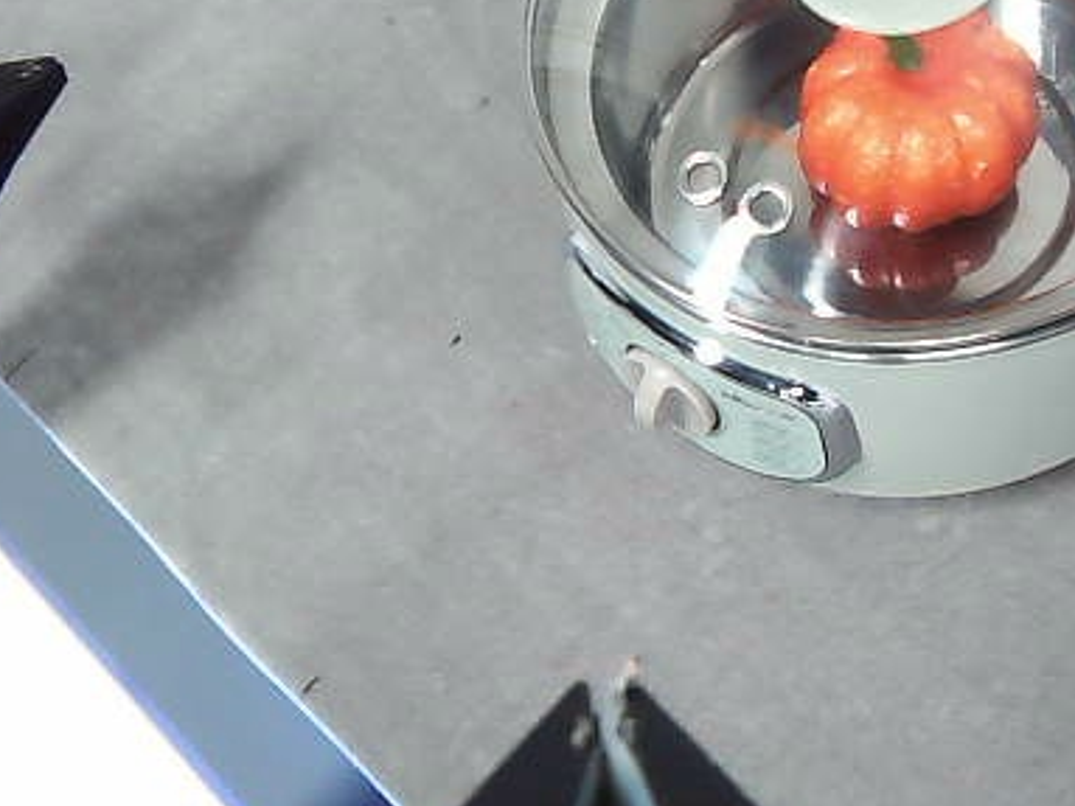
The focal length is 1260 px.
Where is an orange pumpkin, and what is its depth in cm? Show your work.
Pixel: (916, 139)
Opposite edges: (799, 142), (1036, 108)
Size in the image = sqrt((1036 - 799)^2 + (142 - 108)^2) = 239 px
True size ≈ 7.7 cm
Depth = focal length * true size / size in the image = 1260 * 7.7 / 239 = 40.6 cm
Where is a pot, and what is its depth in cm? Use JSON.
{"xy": [843, 369], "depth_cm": 36.7}
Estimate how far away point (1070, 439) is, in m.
0.424
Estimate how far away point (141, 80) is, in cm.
63.5
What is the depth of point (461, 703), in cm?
48.9
